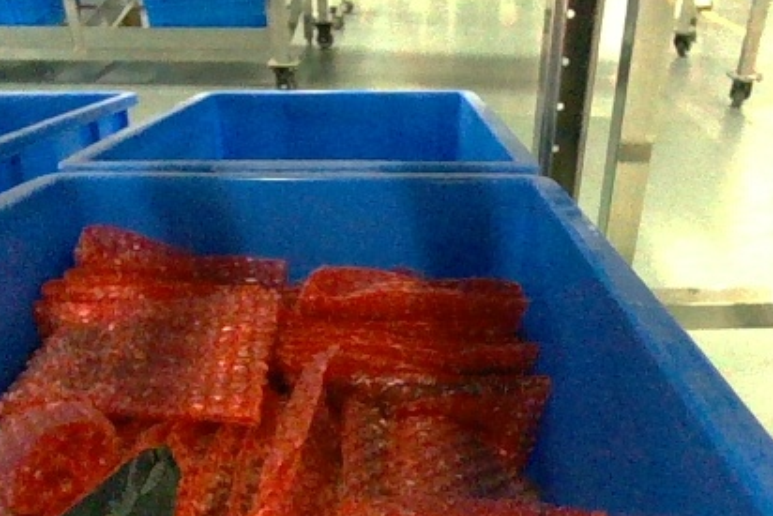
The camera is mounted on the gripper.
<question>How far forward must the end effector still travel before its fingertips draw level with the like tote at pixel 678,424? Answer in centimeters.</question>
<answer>Around 10.8 centimeters</answer>
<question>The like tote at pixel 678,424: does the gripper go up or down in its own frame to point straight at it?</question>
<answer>Down</answer>
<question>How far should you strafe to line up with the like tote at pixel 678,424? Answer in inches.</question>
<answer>Right 2.8 inches</answer>
